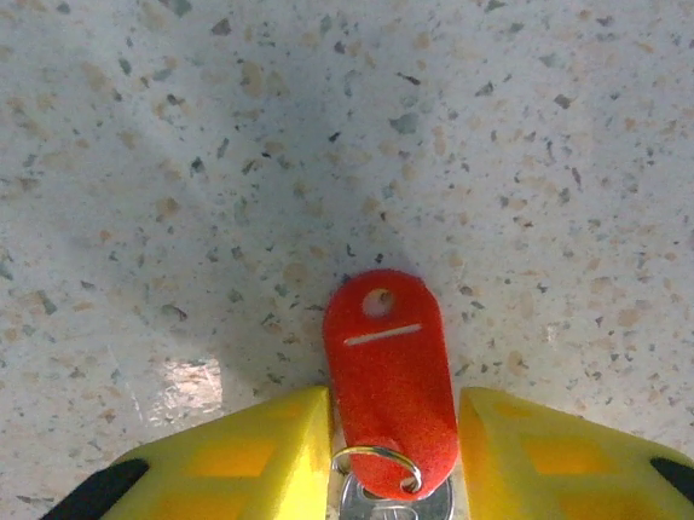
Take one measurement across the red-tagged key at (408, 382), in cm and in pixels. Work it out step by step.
Real size ≈ 2.1 cm
Edge pixels: (335, 393), (449, 377)
Apparent size = sqrt((449 - 335)^2 + (393 - 377)^2) = 115 px
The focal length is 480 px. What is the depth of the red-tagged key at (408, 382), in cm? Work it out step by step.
Distance from the camera = focal length * real size / apparent size = 480 * 2.1 / 115 = 8.8 cm
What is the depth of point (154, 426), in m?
0.091
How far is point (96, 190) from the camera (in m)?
0.078
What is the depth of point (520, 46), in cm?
7.8
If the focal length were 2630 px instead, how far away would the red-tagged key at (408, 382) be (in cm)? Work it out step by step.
Distance from the camera = focal length * real size / apparent size = 2630 * 2.1 / 115 = 48.0 cm
